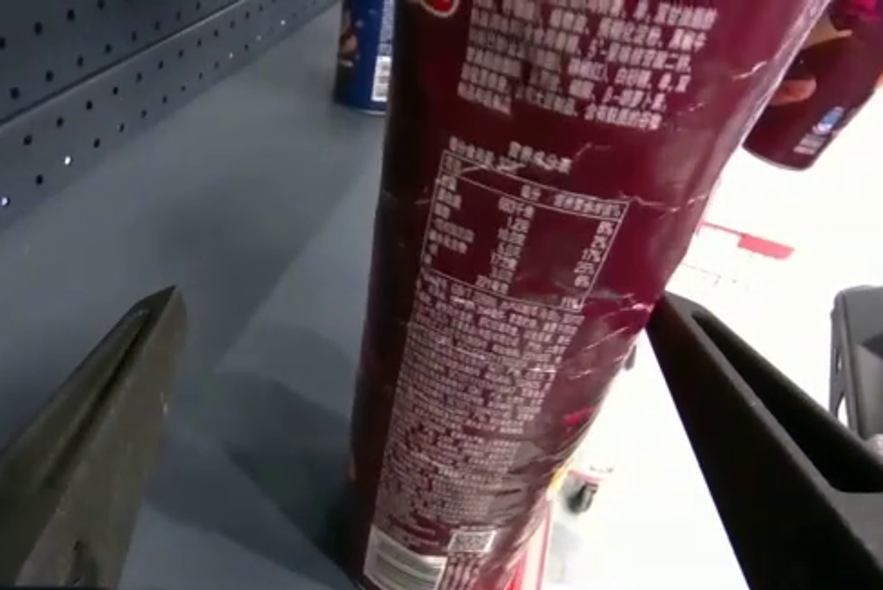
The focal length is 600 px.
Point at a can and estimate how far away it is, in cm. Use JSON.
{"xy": [579, 106], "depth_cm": 8.8}
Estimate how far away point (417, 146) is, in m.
0.103
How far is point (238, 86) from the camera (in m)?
0.482
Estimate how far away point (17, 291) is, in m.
0.296
